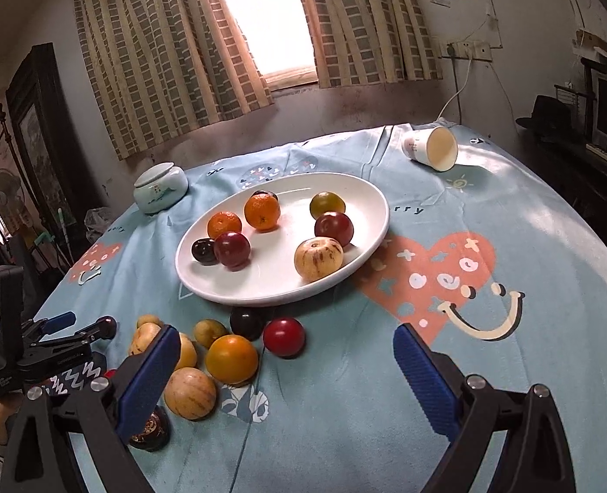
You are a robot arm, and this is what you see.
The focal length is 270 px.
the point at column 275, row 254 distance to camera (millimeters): 302
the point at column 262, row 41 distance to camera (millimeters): 845
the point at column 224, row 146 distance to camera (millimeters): 1141
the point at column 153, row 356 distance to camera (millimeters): 81
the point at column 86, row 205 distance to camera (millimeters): 1242
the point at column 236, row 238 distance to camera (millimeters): 282
